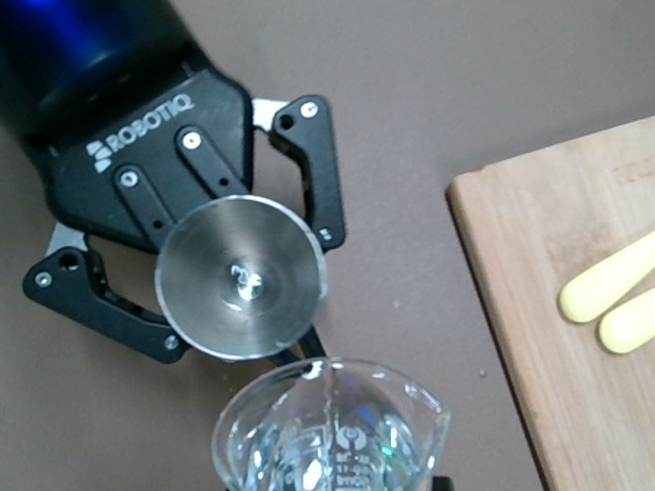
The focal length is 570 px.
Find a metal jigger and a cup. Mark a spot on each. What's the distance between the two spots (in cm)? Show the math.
Metal jigger: pixel (241, 283), depth ≈ 16.2 cm
Cup: pixel (328, 445), depth ≈ 13.6 cm
Offset across the image ≈ 4.8 cm
Depth offset = 16.2 - 13.6 = 2.6 cm
Straight-line distance = sqrt(offset across the image^2 + depth offset^2) = sqrt(4.8^2 + 2.6^2) = 5.5 cm
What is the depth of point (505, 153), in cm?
30.7
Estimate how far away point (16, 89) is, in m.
0.163
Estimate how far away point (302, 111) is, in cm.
19.2
